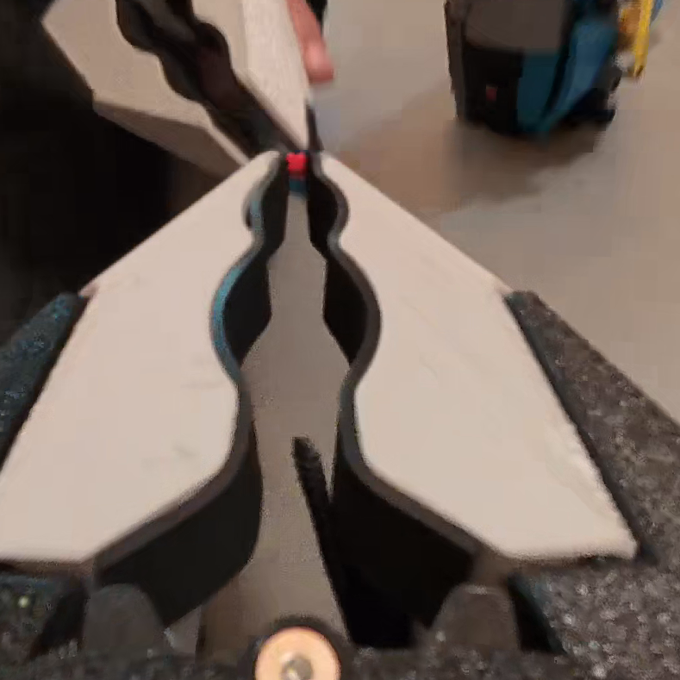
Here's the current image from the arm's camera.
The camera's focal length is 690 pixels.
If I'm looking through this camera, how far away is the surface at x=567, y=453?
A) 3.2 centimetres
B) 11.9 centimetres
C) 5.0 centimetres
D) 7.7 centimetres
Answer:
D)
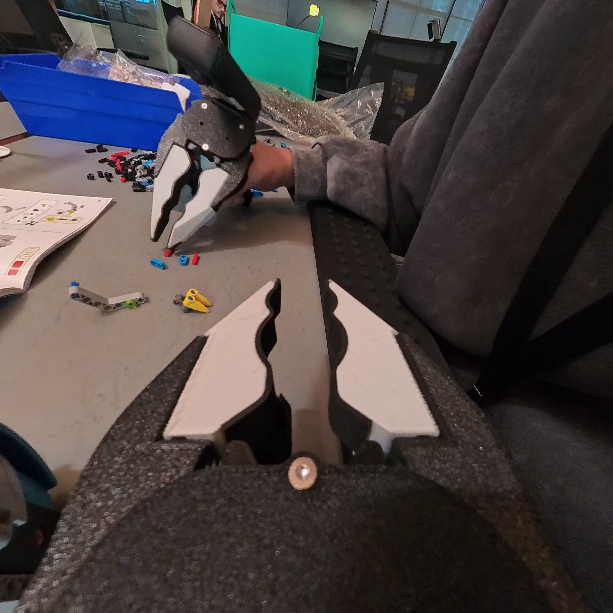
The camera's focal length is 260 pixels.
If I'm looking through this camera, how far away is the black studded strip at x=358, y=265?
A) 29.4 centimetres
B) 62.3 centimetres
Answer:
A)
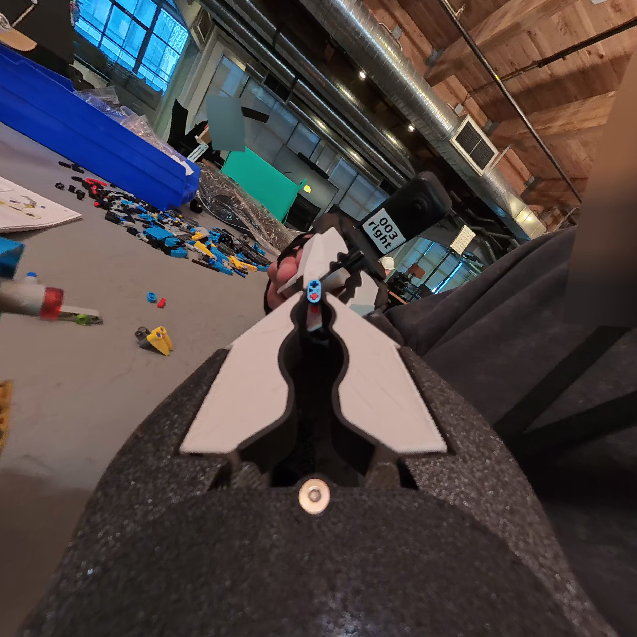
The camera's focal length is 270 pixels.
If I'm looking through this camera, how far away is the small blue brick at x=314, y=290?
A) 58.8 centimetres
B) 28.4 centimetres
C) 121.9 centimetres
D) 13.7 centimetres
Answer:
D)
